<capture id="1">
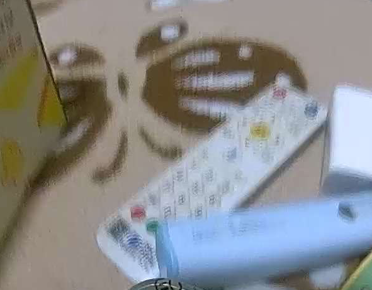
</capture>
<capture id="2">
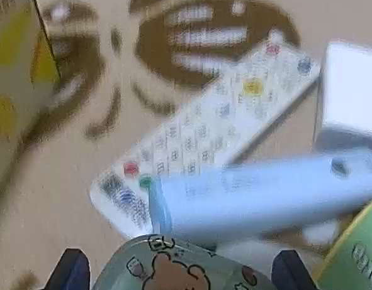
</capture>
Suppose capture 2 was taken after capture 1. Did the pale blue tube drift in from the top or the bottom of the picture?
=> the bottom
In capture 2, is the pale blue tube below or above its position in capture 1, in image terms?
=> above
